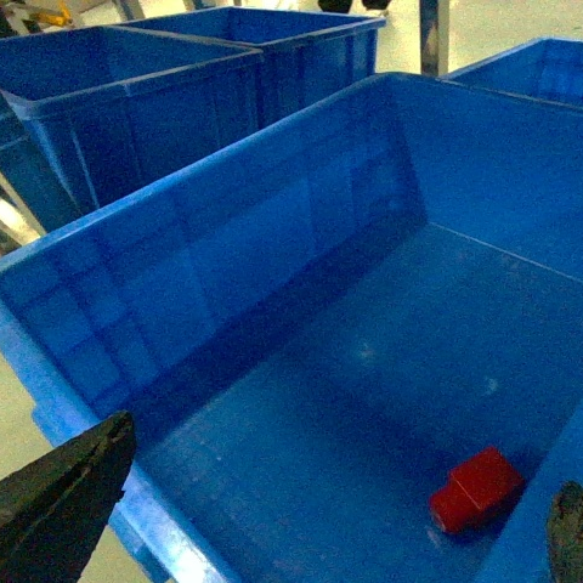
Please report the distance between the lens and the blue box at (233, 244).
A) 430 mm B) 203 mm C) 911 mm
A)
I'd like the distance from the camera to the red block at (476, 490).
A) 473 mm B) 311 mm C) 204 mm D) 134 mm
B)
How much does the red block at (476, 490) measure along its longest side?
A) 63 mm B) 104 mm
A)
